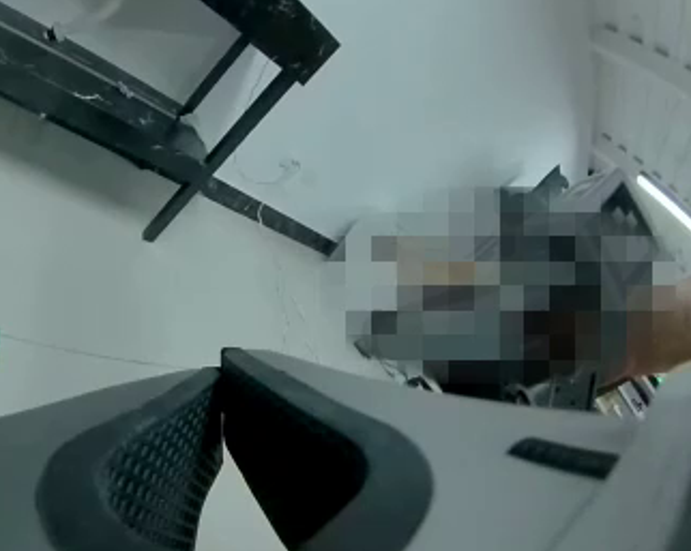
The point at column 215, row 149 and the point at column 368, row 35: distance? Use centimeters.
About 91.7 centimeters, straight-line.
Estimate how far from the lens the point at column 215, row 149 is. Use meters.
I'd say 0.794 meters.
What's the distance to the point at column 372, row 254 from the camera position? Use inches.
Its depth is about 79.0 inches.
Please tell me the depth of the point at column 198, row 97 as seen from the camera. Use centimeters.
Depth: 99.9 centimeters.
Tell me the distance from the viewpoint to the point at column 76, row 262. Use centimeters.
Depth: 62.9 centimeters.
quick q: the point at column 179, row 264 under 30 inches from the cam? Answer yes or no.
no
